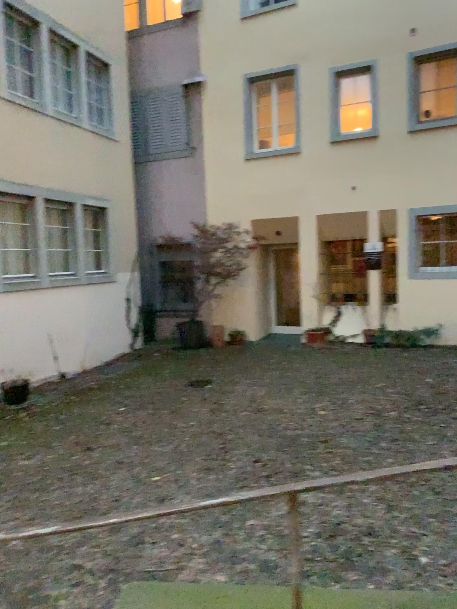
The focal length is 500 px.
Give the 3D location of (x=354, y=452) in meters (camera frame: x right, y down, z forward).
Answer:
(1.12, 1.35, 4.43)

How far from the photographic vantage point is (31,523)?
3477 mm

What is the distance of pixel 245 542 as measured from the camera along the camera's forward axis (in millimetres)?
3074

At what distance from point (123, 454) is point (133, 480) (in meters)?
0.58

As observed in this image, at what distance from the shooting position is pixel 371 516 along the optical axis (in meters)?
3.27

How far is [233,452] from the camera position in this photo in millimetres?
4641

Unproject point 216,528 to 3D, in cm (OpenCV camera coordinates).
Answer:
(-7, 152, 334)

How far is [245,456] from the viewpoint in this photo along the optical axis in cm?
452

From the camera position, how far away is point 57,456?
15.2 feet

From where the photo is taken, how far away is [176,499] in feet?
12.3

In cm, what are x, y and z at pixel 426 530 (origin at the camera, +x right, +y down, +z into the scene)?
(121, 142, 308)

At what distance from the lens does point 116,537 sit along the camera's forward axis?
3291mm

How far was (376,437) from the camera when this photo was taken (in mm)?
4738

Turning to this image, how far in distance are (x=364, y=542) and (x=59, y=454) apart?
294 cm
